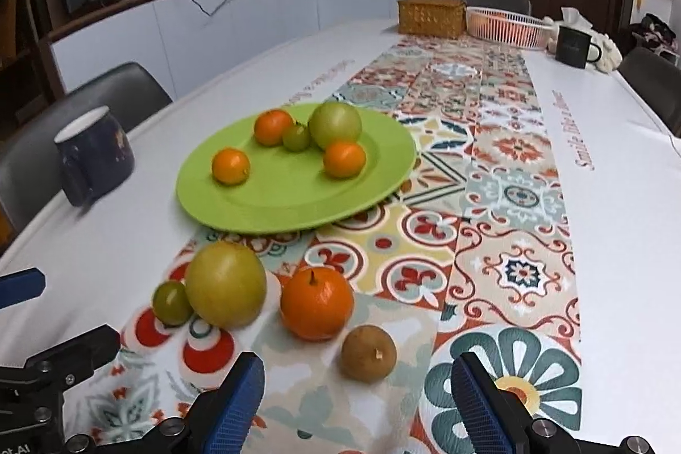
From the camera, how far is the small green fruit at (172, 302)? ~19.2 centimetres
camera to the brown kiwi-like fruit at (368, 353) distance pls ~16.5 centimetres
Which is the closer of the two, the green plate at (262, 207) or the pink basket at (506, 23)? the green plate
i need the depth for the large yellow-green fruit at (226, 284) ~18.0 centimetres
Between the wicker box at (432, 16) and the dark blue mug at (94, 156), which is at greater depth? the wicker box
